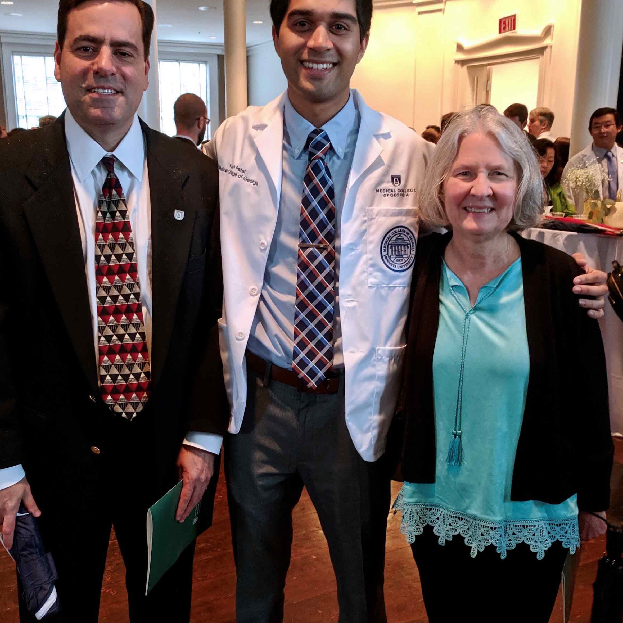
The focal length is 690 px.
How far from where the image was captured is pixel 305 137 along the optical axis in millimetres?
1558

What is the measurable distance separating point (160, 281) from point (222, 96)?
67.2 feet

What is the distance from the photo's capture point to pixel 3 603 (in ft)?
7.55

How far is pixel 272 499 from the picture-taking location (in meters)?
1.61

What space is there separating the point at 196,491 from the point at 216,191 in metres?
0.67

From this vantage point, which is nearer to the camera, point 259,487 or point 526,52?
point 259,487

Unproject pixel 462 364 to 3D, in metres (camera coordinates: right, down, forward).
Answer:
(0.31, 0.11, 1.41)

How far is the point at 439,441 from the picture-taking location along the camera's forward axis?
57.5 inches

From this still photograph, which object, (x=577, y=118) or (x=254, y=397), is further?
(x=577, y=118)

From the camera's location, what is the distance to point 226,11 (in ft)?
37.5

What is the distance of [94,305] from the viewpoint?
1.37 m

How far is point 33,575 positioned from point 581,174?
3522 millimetres

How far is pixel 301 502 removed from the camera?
3028 mm

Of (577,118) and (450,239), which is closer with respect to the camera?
(450,239)

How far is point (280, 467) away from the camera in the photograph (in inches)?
62.2

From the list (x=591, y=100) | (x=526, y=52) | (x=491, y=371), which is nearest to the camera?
(x=491, y=371)

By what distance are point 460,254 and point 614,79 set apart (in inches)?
223

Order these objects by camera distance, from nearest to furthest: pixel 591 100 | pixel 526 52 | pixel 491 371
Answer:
pixel 491 371, pixel 591 100, pixel 526 52

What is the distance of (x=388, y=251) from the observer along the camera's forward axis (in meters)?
1.52

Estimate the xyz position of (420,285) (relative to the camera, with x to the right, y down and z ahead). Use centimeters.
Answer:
(23, -6, 149)

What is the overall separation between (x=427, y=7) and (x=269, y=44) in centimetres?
764

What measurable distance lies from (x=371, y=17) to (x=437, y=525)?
45.3 inches

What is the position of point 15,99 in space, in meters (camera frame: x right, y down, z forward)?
(-7.77, -5.55, 18.04)
